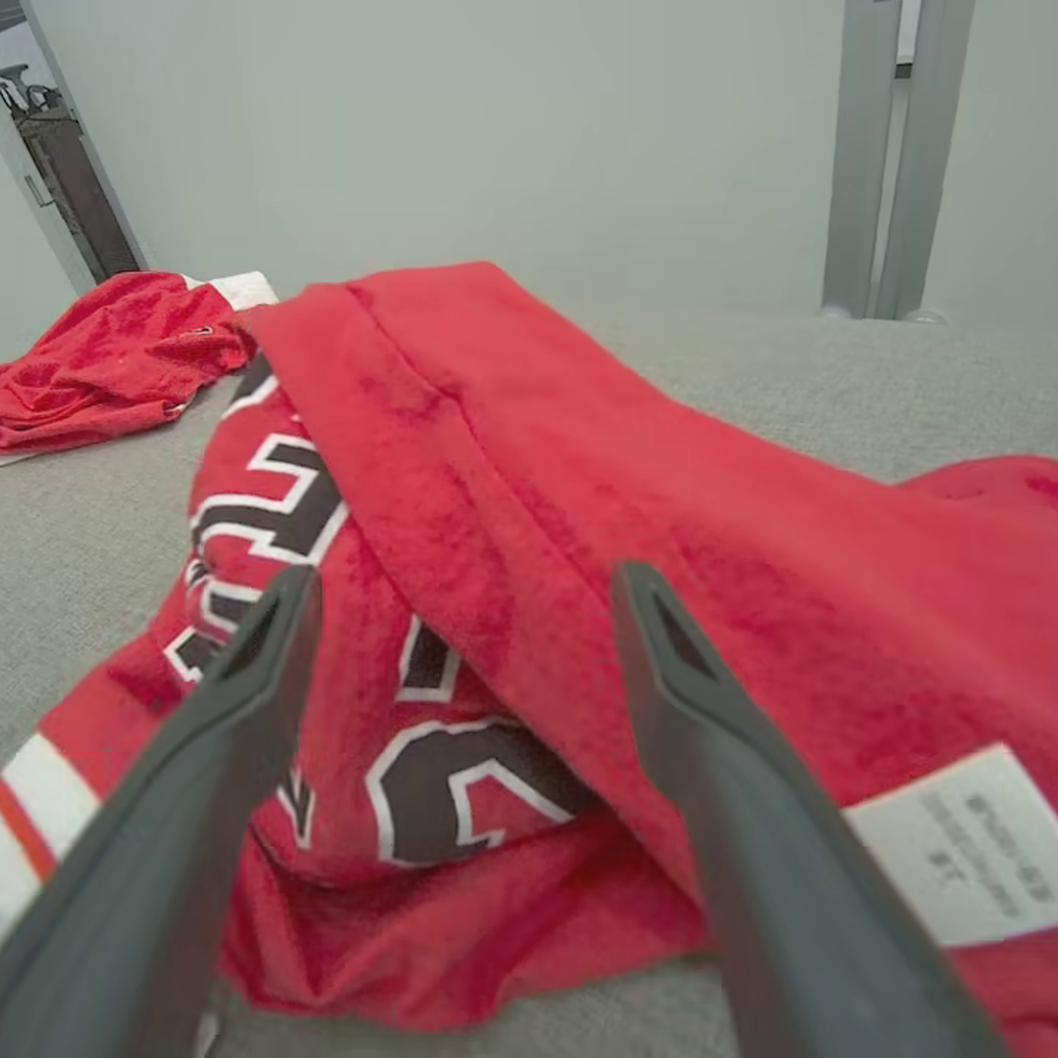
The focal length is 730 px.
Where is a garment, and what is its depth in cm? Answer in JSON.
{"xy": [135, 365], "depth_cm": 41.0}
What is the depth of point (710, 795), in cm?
7.2
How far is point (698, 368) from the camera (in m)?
0.326
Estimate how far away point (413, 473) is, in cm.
13.5
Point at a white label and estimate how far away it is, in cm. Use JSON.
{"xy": [985, 864], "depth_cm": 9.9}
